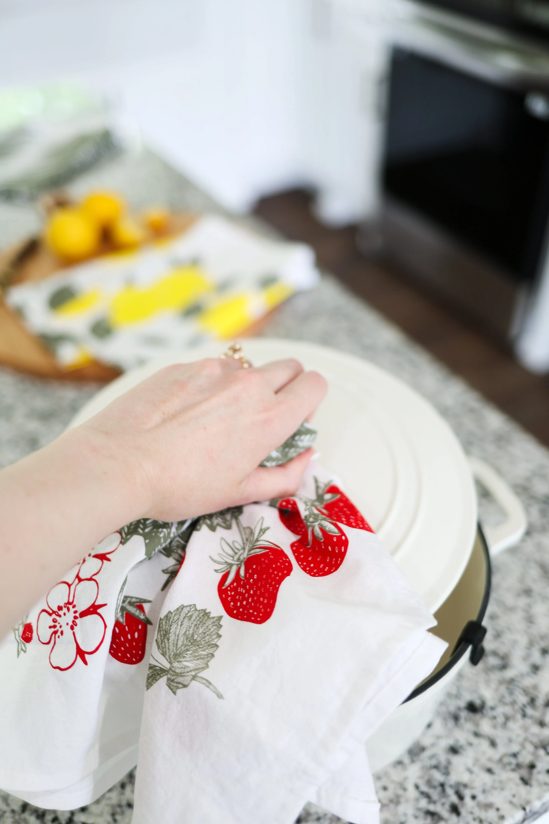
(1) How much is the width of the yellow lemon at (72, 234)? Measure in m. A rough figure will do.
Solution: 0.06
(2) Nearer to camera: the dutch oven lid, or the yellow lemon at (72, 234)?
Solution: dutch oven lid
